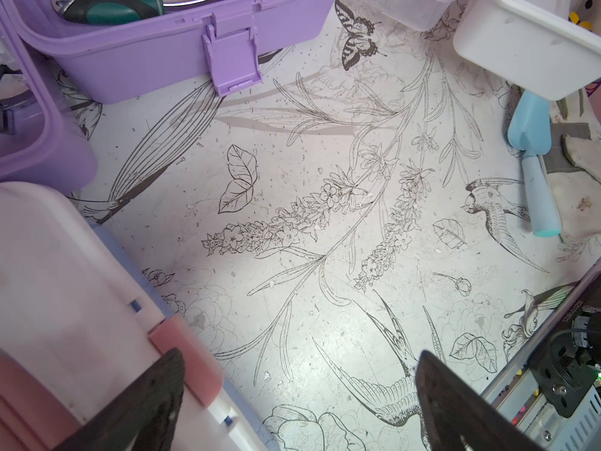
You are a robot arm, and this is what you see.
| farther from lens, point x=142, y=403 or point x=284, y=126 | point x=284, y=126 |
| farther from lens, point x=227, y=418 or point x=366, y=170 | point x=366, y=170 |
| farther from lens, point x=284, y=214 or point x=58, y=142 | point x=284, y=214 |
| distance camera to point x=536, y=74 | 26.3 cm |
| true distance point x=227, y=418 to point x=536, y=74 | 40.4 cm |
